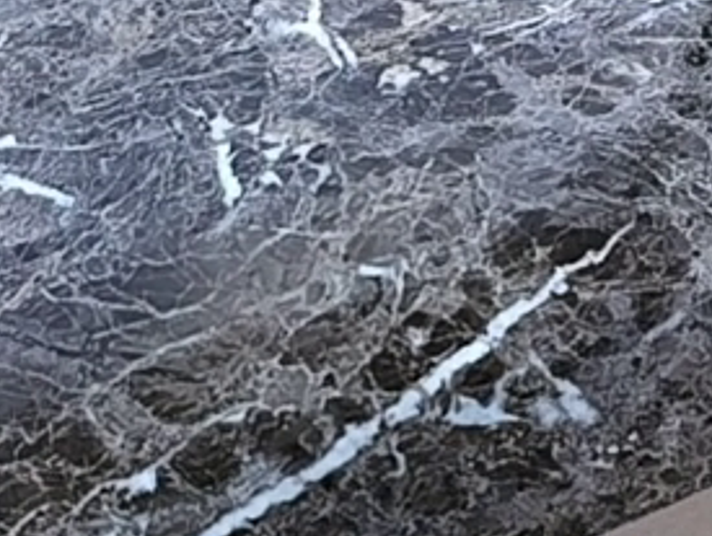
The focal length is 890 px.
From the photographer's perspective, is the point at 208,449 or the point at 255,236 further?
the point at 255,236

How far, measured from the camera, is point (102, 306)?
0.267 m

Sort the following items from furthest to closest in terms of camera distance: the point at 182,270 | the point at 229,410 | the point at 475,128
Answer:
the point at 475,128, the point at 182,270, the point at 229,410

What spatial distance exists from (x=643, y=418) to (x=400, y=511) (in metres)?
0.077

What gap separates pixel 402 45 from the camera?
1.073 feet

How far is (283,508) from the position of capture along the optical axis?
23.5 centimetres

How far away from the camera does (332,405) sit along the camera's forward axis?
251 mm

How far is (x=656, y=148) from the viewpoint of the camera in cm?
30.3

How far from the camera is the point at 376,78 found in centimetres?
31.7

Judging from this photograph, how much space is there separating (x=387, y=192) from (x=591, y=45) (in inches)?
4.31

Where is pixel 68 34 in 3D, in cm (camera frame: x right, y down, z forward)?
(-11.3, -9.2, 33.0)

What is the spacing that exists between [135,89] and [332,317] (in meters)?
0.119

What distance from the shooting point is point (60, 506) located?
0.233m

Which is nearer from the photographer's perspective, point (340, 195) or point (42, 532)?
point (42, 532)

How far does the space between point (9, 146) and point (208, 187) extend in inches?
3.07

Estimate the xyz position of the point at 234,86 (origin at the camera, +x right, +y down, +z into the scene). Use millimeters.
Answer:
(-44, -66, 315)

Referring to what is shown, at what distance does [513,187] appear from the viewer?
29.3 centimetres

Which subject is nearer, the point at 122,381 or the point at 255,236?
the point at 122,381

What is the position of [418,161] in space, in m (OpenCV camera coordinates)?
(0.021, -0.036, 0.298)

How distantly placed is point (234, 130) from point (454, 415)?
126 mm

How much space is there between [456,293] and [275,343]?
5.7 centimetres

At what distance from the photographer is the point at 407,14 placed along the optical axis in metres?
0.336

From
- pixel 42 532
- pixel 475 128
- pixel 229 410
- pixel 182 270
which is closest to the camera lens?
pixel 42 532
